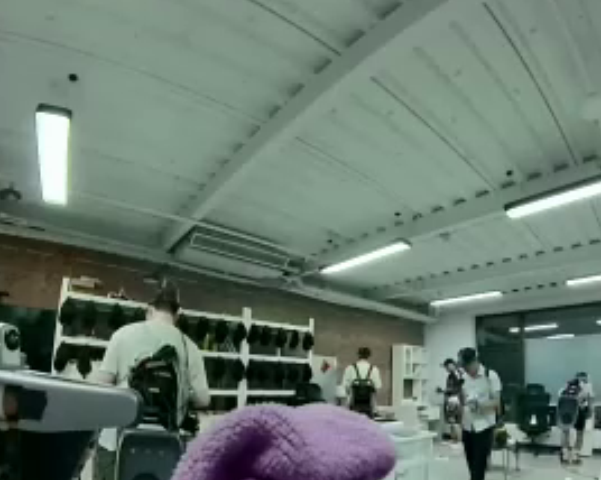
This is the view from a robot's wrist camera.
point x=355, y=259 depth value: 3.85 m
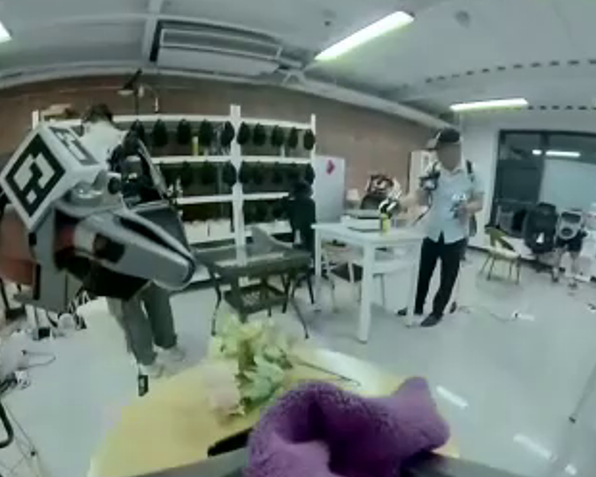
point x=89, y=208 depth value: 0.25 m
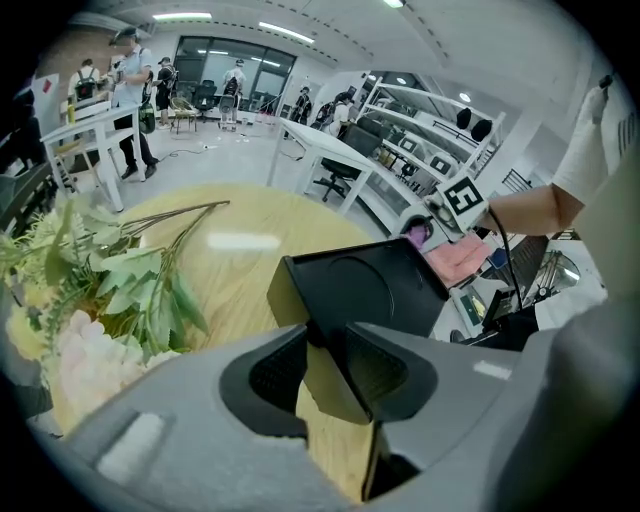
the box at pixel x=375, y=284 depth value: 0.17 m
